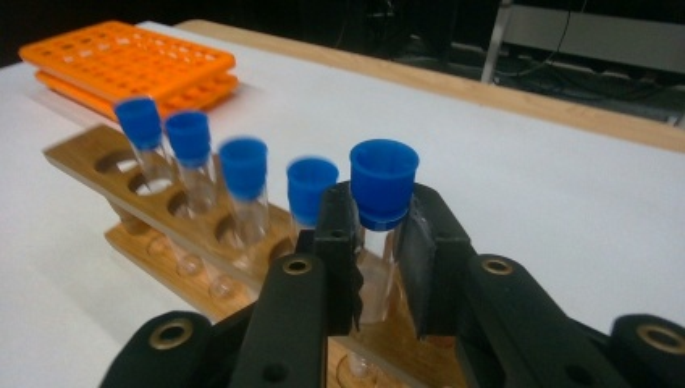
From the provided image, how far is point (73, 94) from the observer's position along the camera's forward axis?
0.39 metres

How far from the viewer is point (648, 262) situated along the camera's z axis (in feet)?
0.76

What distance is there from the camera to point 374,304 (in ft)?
0.31

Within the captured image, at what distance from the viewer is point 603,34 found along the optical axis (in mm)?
1322

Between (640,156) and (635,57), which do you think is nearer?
(640,156)

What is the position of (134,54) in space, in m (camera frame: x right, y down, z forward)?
(-0.236, -0.158, 0.397)

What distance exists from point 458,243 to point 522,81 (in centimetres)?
199.9

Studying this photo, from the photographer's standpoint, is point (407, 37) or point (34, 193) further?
point (407, 37)

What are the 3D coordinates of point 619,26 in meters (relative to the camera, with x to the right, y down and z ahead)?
(1.020, -0.613, 1.281)

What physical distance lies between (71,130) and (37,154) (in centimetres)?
4.3

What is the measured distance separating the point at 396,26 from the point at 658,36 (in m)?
1.14

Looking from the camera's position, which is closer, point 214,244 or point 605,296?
point 214,244

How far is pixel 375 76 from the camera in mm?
486

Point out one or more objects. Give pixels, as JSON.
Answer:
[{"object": "rack", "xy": [162, 235]}]

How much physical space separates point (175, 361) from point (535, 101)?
1.572ft

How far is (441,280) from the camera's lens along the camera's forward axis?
0.249 feet

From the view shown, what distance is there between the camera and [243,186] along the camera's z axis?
0.394ft

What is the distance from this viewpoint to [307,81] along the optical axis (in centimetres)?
43.6
